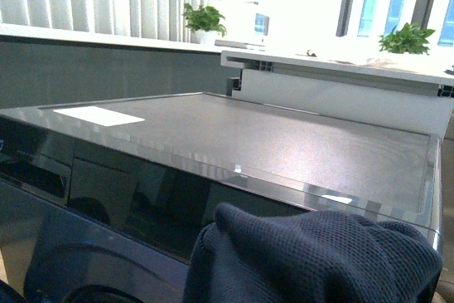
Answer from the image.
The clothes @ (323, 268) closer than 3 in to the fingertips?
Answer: yes
